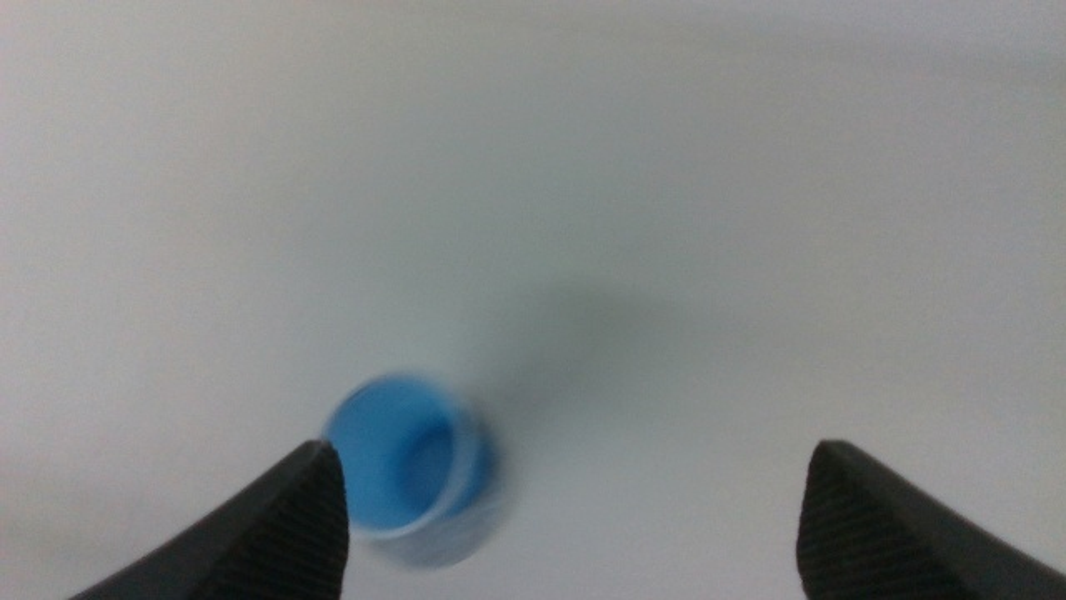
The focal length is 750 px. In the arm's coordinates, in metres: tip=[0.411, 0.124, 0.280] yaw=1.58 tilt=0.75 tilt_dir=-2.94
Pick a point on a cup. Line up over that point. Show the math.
Cup: at (405, 467)
Spot straight below the gripper: (645, 578)
Error right in the image ≈ -0.117 m
Error up in the image ≈ 0.052 m
Image right, in the arm's axes = (cos(yaw), sin(yaw)) = (cos(1.58), sin(1.58)) = (-0.009, 1.000)
Image up, in the arm's axes = (-sin(yaw), cos(yaw)) = (-1.000, -0.009)
Move = error right × image right + error up × image up = -0.117 × (-0.009, 1.000) + 0.052 × (-1.000, -0.009) = (-0.051, -0.117) m
Goal = tip + move = (0.411, 0.124) + (-0.051, -0.117) = (0.360, 0.007) m
Length of the move = √((-0.051)² + (-0.117)²) = 0.128 m
Lined up before moving (within 0.02 m)? 0.128 ≥ 0.02, so no
